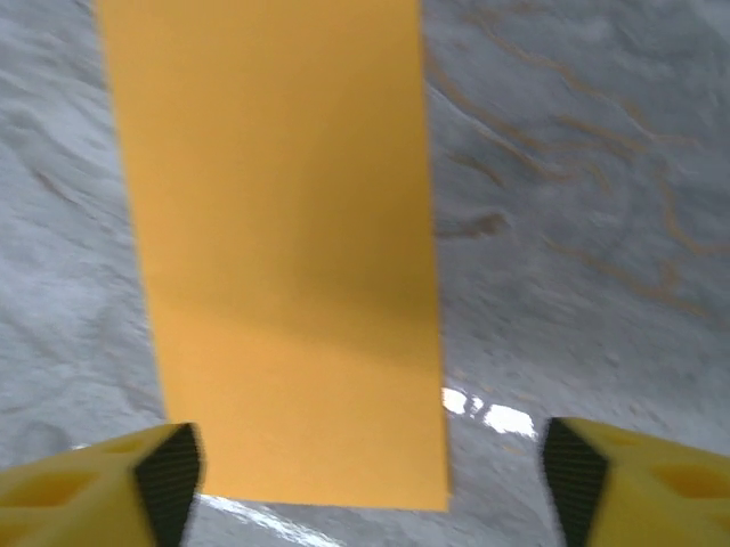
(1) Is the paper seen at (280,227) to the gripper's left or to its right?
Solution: Left.
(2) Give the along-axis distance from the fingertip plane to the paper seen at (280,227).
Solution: About 2.3 inches.
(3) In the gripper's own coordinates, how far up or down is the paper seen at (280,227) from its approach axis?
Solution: Up: 1.1 inches.
